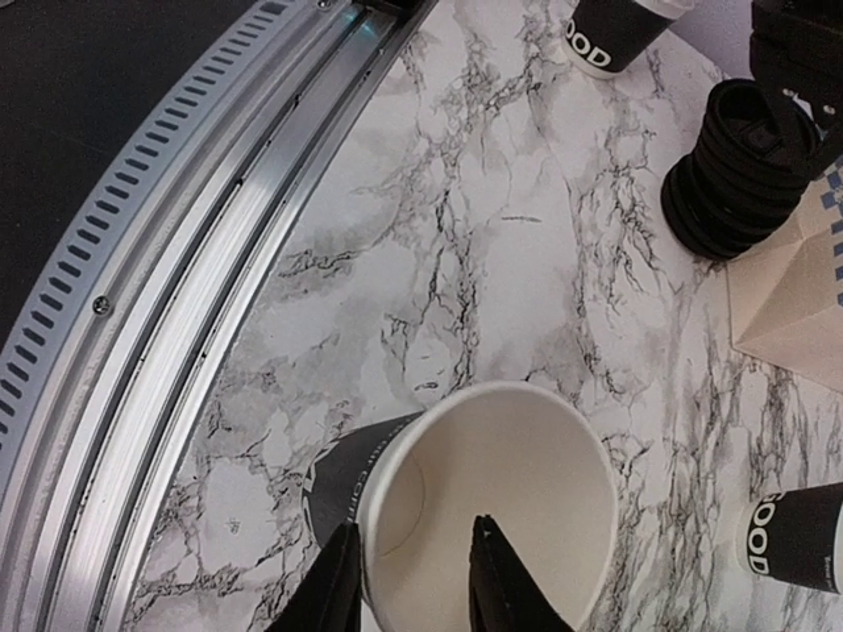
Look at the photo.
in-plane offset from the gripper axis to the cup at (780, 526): 10.0 in to the right, 5.5 in down
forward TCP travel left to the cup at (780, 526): 2.7 in
